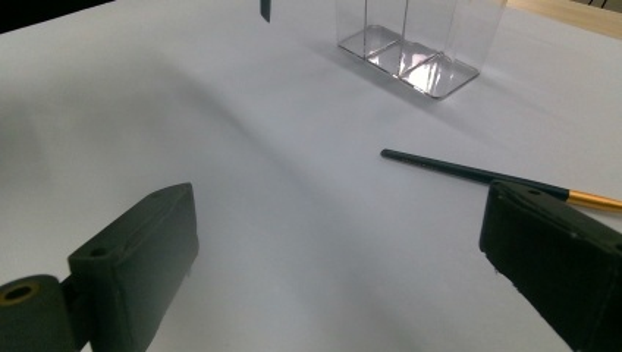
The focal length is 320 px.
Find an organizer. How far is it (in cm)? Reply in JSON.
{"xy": [421, 40], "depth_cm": 23.1}
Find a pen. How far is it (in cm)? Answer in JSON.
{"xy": [575, 197], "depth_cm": 17.9}
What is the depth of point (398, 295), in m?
0.16
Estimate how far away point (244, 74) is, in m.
0.30
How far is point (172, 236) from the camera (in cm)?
7.6
